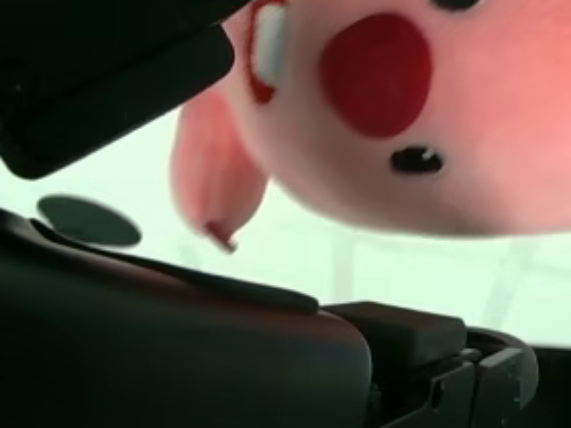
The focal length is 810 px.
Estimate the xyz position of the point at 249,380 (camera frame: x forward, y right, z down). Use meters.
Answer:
(0.076, -0.003, 0.015)

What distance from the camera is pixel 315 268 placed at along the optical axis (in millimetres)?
518

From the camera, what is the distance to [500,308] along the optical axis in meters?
0.507

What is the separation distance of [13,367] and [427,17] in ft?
0.271

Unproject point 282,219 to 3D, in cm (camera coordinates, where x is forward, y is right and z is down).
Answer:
(46.4, -0.1, 0.2)

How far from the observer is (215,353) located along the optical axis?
73 millimetres

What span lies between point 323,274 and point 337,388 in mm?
441

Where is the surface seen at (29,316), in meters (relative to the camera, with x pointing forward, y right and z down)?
(0.062, -0.018, 0.007)

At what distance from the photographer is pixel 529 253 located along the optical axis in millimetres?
434

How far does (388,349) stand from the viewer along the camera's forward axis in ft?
0.375

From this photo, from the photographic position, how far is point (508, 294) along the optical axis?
486 mm

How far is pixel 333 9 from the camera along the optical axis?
12.1cm

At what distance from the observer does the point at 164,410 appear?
0.070 meters

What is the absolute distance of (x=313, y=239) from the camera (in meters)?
0.481
